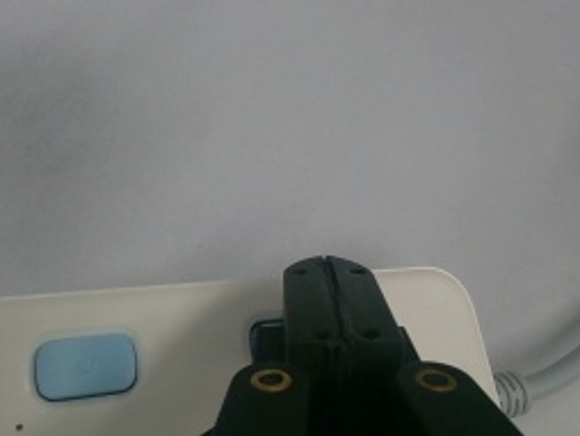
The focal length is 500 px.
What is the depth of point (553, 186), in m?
0.188
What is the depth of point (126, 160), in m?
0.145
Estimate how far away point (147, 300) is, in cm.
10.6
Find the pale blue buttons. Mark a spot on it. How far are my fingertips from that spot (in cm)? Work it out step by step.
Where the fingertips would meet: at (318, 302), depth ≈ 11.4 cm
Pale blue buttons: at (85, 364), depth ≈ 9.8 cm
Forward = object depth − fingertip depth = 9.8 − 11.4 = -1.6 cm
Right of the fingertips ≈ -4.7 cm
Down from the fingertips ≈ 1.1 cm
Distance = √(forward² + right² + down²) = √((-1.6)² + (-4.7)² + 1.1²) = 5.1 cm
